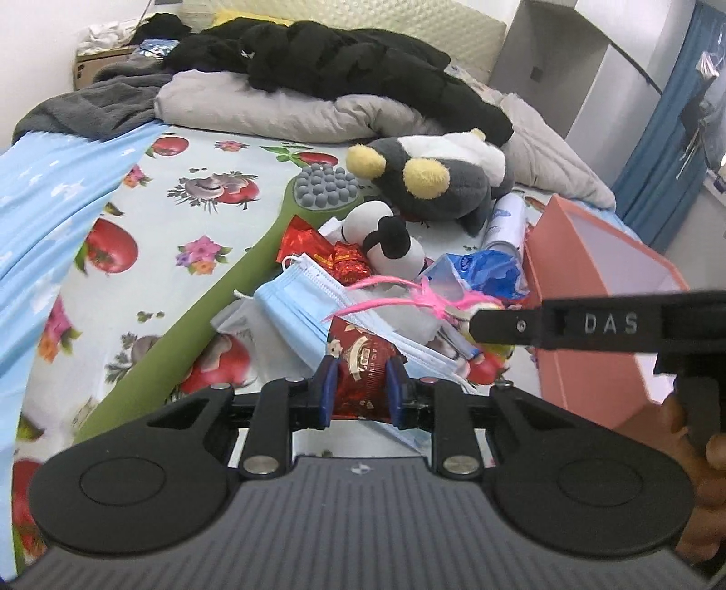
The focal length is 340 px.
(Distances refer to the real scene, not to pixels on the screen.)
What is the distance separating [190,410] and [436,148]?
17.36 inches

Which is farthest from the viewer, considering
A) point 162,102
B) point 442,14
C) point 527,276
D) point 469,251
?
point 442,14

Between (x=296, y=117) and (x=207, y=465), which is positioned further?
(x=296, y=117)

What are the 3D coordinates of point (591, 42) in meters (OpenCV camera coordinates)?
(1.359, -1.444, 1.259)

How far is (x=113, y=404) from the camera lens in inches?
6.74

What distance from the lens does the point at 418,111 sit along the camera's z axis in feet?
1.936

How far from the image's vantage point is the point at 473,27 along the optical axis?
1.458 meters

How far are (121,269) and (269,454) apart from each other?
30.6cm

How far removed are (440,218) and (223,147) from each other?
1.164ft

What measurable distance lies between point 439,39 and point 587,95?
92.2 centimetres

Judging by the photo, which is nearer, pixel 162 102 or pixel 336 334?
pixel 336 334

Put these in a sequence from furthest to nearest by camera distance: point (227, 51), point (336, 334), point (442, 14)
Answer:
point (442, 14), point (227, 51), point (336, 334)

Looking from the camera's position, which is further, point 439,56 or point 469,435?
point 439,56

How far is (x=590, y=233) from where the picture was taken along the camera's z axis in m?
0.427

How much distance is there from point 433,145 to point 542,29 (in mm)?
2054

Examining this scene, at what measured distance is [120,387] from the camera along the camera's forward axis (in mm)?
182

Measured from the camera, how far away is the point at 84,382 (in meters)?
0.183

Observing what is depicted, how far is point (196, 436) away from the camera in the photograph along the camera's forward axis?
0.208ft

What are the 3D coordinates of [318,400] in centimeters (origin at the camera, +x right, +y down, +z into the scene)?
(-1.3, 3.4, 9.5)

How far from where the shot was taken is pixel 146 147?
1.436 ft

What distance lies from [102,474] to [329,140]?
612 millimetres

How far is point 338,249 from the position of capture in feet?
1.155

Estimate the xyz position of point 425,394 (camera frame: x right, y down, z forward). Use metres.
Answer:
(0.020, 0.034, 0.102)
